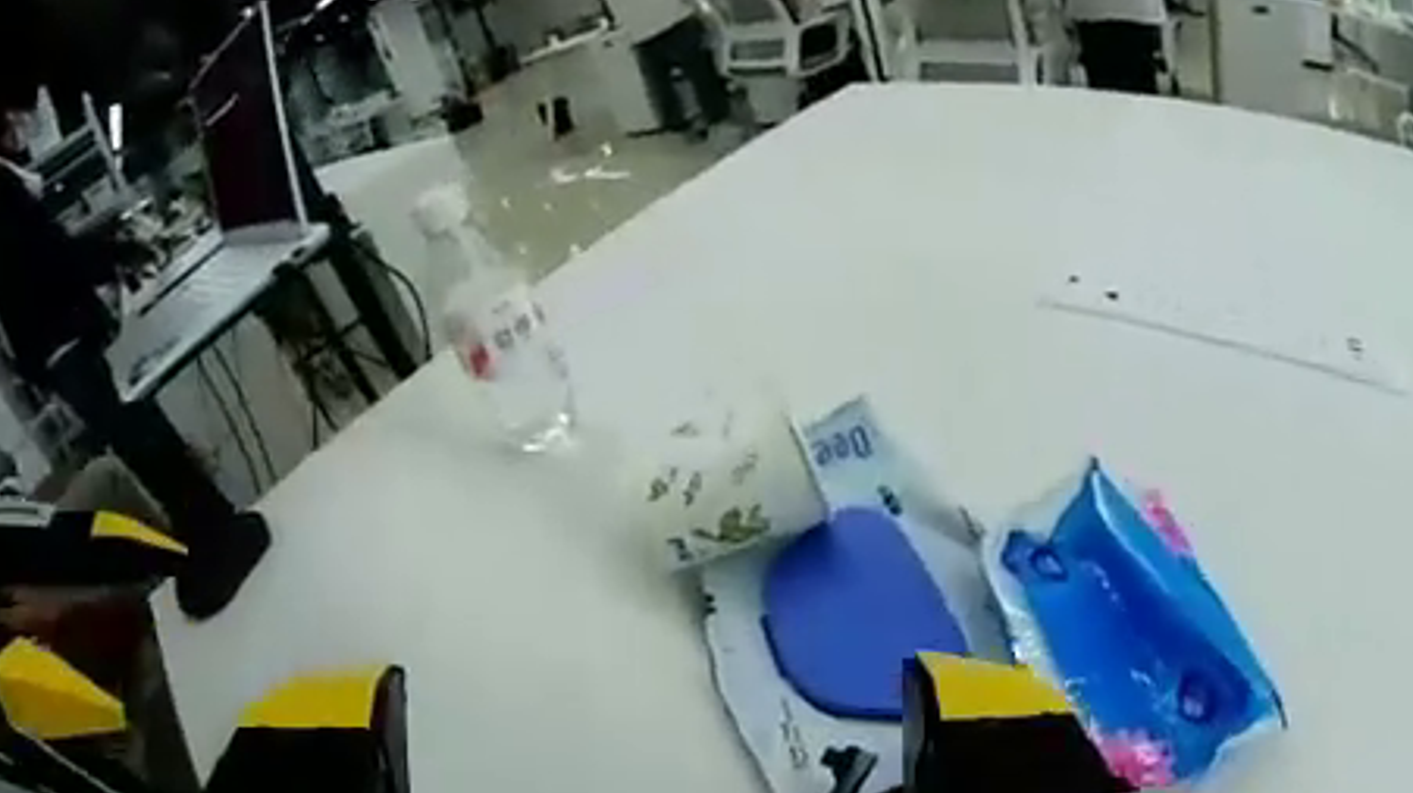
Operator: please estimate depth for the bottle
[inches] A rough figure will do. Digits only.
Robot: 15
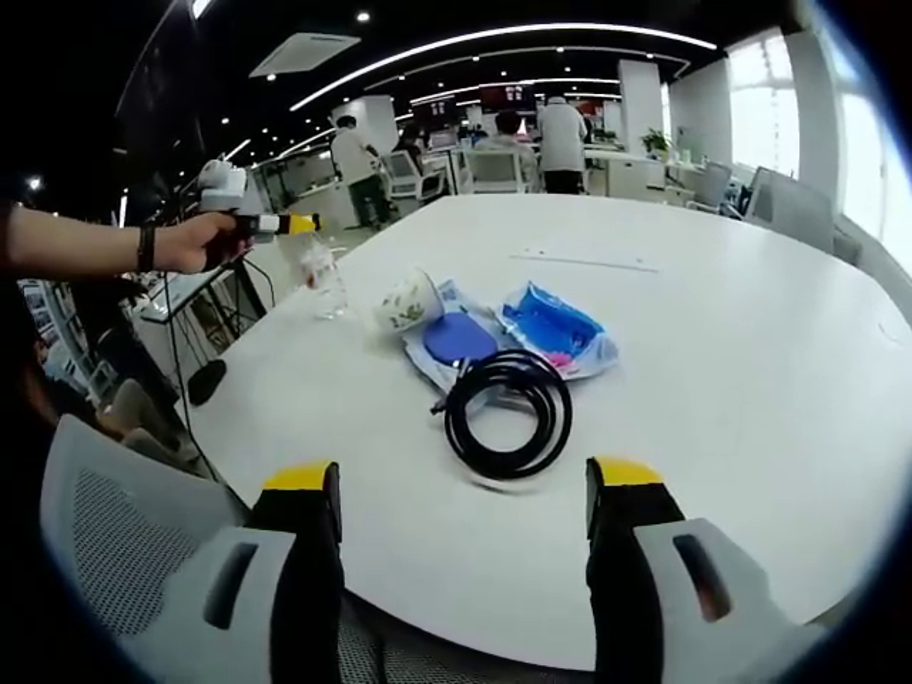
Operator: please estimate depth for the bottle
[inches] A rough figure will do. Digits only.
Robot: 17
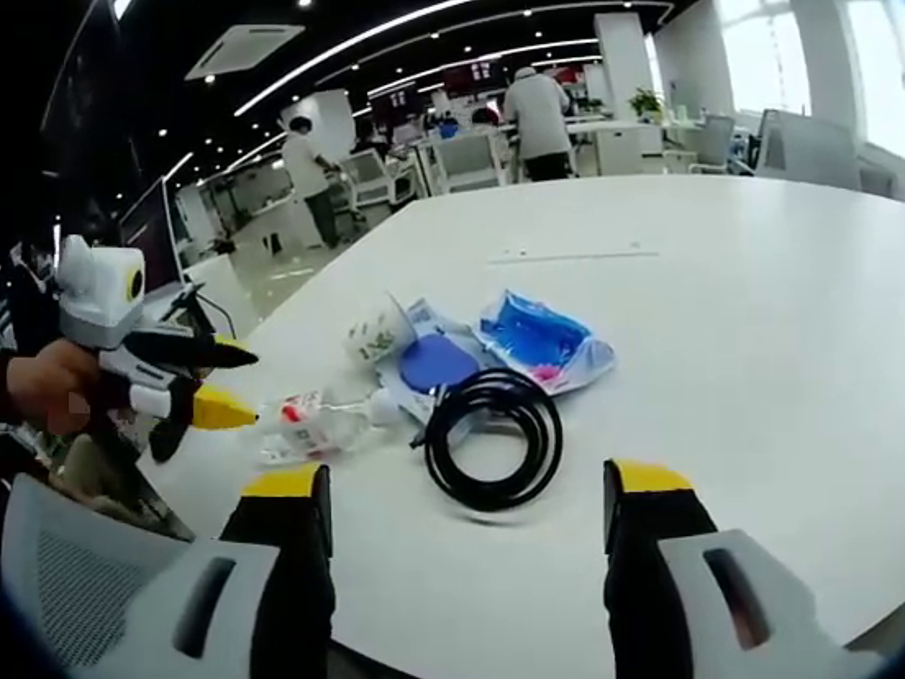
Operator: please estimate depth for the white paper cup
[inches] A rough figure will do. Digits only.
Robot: 15
